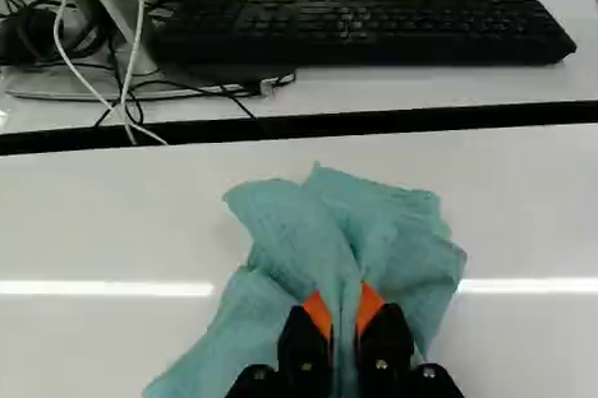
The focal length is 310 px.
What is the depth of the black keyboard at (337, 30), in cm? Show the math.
True span ≈ 43.8 cm
Edges: (156, 31), (562, 29)
Span in pixels = √((562 - 156)² + (31 - 29)²) = 406 px
Depth = focal length · true span / span in pixels = 310 · 43.8 / 406 = 33.4 cm
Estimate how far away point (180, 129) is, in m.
0.312
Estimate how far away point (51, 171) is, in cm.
28.9
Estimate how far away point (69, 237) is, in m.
0.252
